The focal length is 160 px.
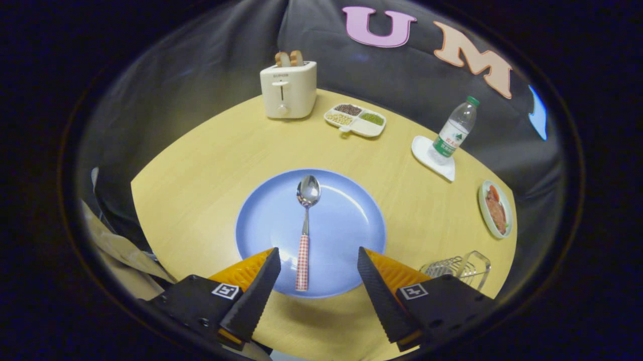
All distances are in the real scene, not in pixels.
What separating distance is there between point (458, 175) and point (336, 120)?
36.9 cm

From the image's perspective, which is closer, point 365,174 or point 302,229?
point 302,229

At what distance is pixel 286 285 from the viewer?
16.5cm

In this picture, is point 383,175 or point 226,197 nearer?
point 226,197

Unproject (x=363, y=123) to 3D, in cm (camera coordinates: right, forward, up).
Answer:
(10.1, 39.7, 19.3)

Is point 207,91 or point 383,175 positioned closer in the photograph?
point 383,175

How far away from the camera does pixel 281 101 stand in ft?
1.150

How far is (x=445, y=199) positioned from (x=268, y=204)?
0.346 meters

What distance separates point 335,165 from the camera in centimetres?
31.5

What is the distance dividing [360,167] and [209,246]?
0.318 metres

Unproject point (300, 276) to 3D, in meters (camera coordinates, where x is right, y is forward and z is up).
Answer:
(-0.030, 0.172, -0.124)

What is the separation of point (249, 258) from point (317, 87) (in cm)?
81.2

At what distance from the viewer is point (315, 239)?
0.712ft

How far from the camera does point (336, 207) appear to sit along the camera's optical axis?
0.247 m

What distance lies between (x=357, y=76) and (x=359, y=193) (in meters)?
0.592

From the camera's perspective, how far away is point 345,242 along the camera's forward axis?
0.215m

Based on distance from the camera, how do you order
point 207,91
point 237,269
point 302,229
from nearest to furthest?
point 237,269, point 302,229, point 207,91

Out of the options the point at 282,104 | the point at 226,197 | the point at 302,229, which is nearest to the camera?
the point at 302,229

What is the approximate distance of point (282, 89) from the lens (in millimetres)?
317

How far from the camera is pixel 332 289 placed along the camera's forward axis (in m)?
0.167

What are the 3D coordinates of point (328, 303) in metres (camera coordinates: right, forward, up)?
(0.004, 0.165, -0.177)

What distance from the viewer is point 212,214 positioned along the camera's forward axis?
23.1cm

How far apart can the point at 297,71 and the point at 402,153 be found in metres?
0.329
